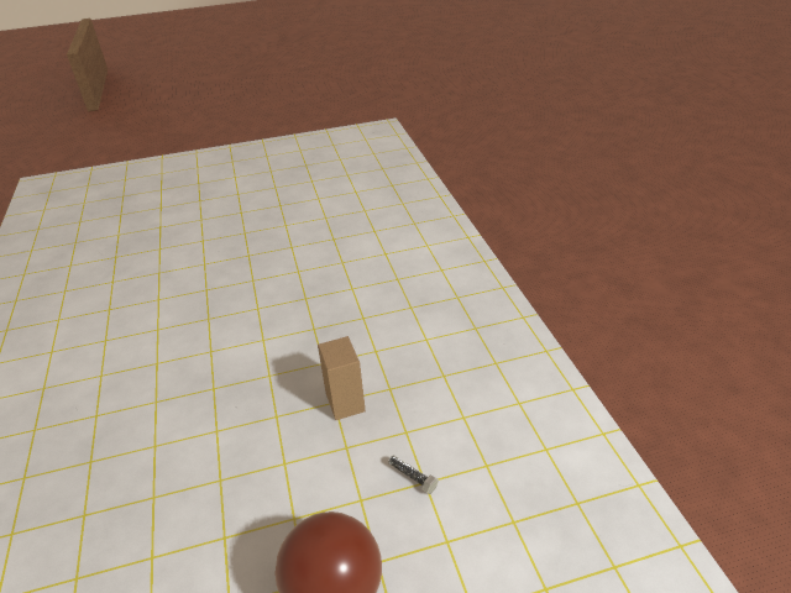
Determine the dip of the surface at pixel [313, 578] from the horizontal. 38 deg
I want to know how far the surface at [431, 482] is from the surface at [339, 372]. 11.0 cm
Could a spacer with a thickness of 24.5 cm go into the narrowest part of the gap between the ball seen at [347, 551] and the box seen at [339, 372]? no
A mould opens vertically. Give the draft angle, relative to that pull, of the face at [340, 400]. 0 deg
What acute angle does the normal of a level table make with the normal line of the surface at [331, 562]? 25 deg
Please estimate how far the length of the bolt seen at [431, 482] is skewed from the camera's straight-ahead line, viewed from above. 49 deg
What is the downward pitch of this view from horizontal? 39 deg
